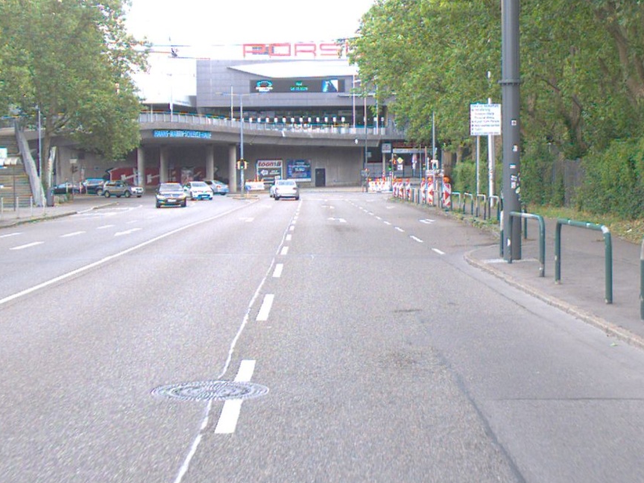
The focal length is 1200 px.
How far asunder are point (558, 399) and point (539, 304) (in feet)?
22.1

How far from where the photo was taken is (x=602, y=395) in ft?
29.0

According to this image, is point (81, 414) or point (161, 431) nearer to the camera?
point (161, 431)

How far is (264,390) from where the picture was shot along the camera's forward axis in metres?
8.95

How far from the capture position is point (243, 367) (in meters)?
10.1

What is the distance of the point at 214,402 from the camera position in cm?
850

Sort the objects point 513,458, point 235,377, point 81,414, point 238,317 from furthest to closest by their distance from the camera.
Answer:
point 238,317 → point 235,377 → point 81,414 → point 513,458

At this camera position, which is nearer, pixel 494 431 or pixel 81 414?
pixel 494 431

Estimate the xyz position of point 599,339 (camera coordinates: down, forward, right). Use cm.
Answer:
(94, 1194, 278)

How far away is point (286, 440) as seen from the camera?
733 cm

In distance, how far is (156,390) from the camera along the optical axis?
903cm

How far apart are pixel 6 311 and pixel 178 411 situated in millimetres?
7366

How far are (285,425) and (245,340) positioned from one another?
4163mm

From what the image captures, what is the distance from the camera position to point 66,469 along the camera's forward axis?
6724 mm

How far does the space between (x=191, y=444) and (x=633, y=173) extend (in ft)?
96.1

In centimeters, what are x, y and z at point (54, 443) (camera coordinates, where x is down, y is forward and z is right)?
(113, 729, -158)

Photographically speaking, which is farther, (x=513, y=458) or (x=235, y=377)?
(x=235, y=377)

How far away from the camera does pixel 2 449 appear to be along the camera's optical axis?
7141mm

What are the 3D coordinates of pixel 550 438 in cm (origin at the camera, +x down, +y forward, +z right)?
(115, 737, 140)

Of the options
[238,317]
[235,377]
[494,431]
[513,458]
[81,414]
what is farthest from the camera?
[238,317]

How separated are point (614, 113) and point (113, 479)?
122 ft

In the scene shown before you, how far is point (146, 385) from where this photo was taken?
9.19 meters

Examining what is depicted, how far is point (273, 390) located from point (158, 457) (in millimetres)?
2035
